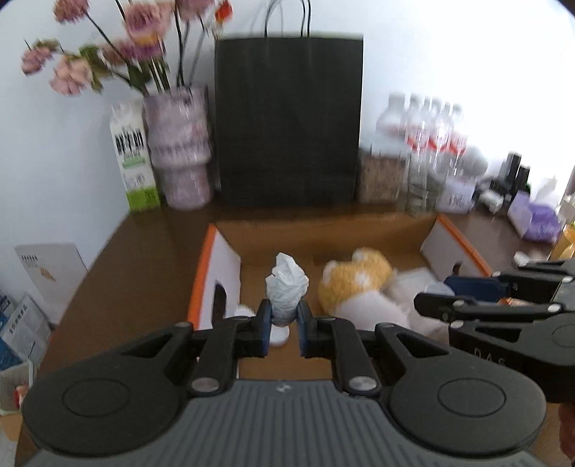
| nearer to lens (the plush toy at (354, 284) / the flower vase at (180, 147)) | plush toy |
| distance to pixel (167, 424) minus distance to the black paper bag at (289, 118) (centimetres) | -39 |
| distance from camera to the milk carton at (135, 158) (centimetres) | 46 |
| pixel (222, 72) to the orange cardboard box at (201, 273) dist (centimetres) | 34 |
